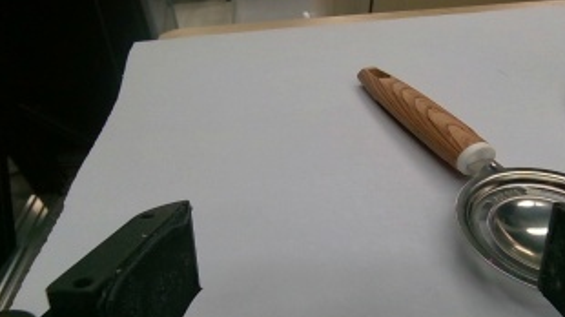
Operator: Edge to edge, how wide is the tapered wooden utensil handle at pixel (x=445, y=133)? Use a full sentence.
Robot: The width across the tapered wooden utensil handle at pixel (x=445, y=133) works out to 0.019 m.
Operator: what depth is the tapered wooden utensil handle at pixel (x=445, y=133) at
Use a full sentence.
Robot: The distance from the camera to the tapered wooden utensil handle at pixel (x=445, y=133) comes out to 0.196 m.
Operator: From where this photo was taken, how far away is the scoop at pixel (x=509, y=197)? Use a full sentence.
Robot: The estimated depth of the scoop at pixel (x=509, y=197) from the camera is 0.167 m.
